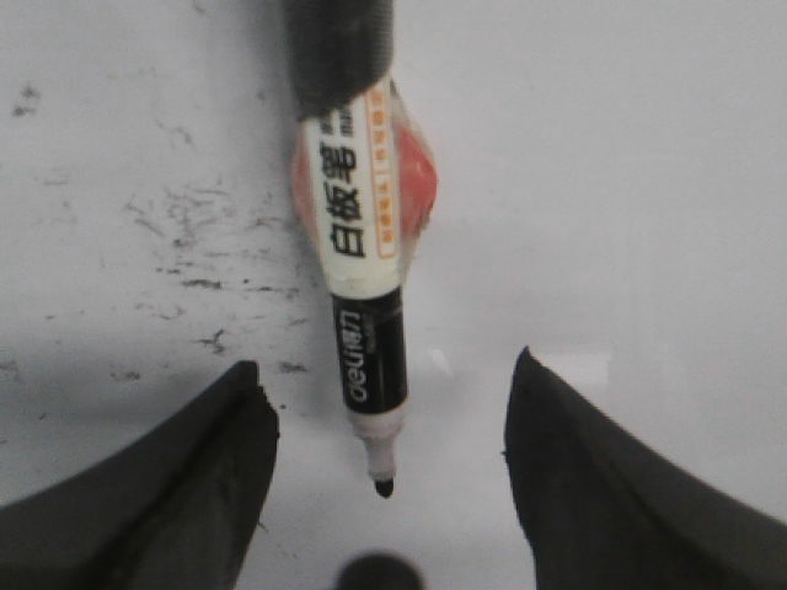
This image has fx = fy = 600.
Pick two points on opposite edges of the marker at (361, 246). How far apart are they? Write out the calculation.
Actual span ~ 1.6 cm
Endpoints: (317, 250), (401, 243)
Apparent span = sqrt((401 - 317)**2 + (250 - 243)**2) = 84 px
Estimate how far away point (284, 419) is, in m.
0.159
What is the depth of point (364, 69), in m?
0.096
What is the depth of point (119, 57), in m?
0.117
